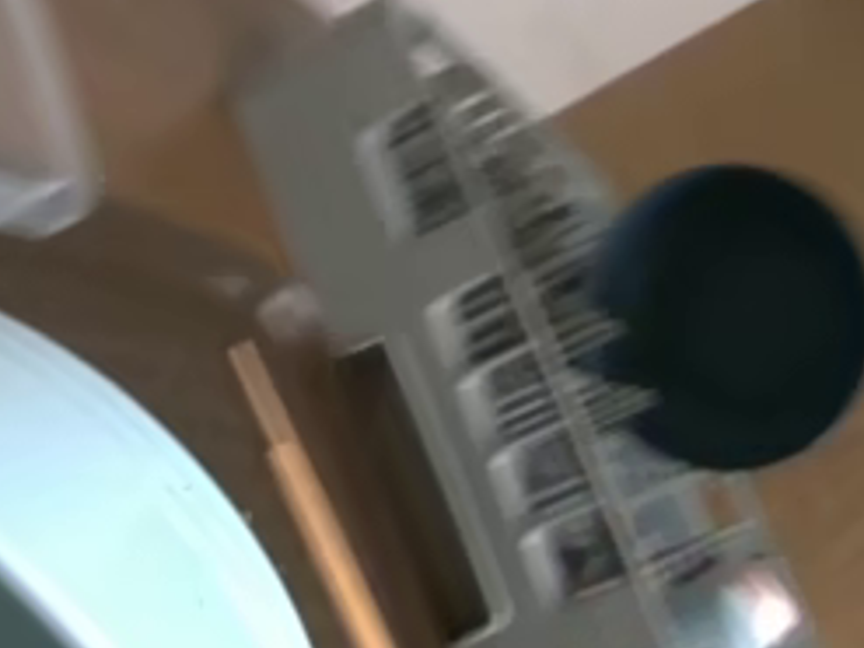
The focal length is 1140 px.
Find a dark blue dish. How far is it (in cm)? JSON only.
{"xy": [729, 267], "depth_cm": 76.4}
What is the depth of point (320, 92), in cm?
58.5
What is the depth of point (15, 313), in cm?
36.1
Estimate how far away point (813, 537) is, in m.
1.053
